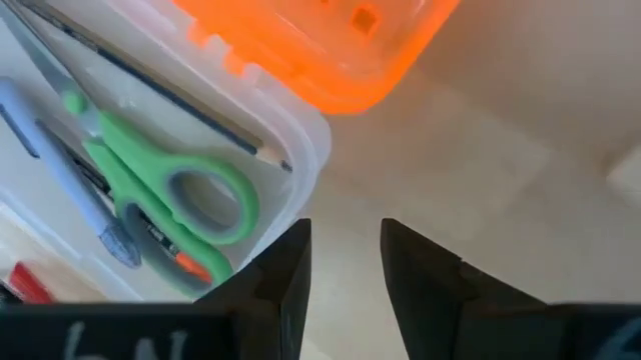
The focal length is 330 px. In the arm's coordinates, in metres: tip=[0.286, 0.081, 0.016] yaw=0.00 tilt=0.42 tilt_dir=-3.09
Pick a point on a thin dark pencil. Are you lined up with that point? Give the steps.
Thin dark pencil: pixel (181, 99)
Spot straight below the gripper: (373, 204)
Gap right in the image ≈ -0.081 m
Gap up in the image ≈ 0.038 m
Image right, in the arm's axes = (cos(yaw), sin(yaw)) = (cos(0.00), sin(0.00)) = (1.000, 0.000)
Image up, in the arm's axes = (-sin(yaw), cos(yaw)) = (0.000, 1.000)
Move = gap right * image right + gap up * image up = -0.081 * (1.000, 0.000) + 0.038 * (0.000, 1.000) = (-0.081, 0.038) m
Target = tip + move = (0.286, 0.081) + (-0.081, 0.038) = (0.205, 0.119) m
Length of the move = sqrt((-0.081)^2 + 0.038^2) = 0.089 m
Lined up (within 0.02 m)? 0.089 >= 0.02, so no
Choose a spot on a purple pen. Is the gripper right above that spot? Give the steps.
Purple pen: pixel (70, 171)
Spot straight below the gripper: (373, 204)
Gap right in the image ≈ -0.152 m
Gap up in the image ≈ -0.001 m
Image right, in the arm's axes = (cos(yaw), sin(yaw)) = (cos(0.00), sin(0.00)) = (1.000, 0.000)
Image up, in the arm's axes = (-sin(yaw), cos(yaw)) = (0.000, 1.000)
Move = gap right * image right + gap up * image up = -0.152 * (1.000, 0.000) + (-0.001) * (0.000, 1.000) = (-0.152, -0.001) m
Target = tip + move = (0.286, 0.081) + (-0.152, -0.001) = (0.134, 0.080) m
Length of the move = sqrt((-0.152)^2 + (-0.001)^2) = 0.152 m
Lined up (within 0.02 m)? 0.152 >= 0.02, so no
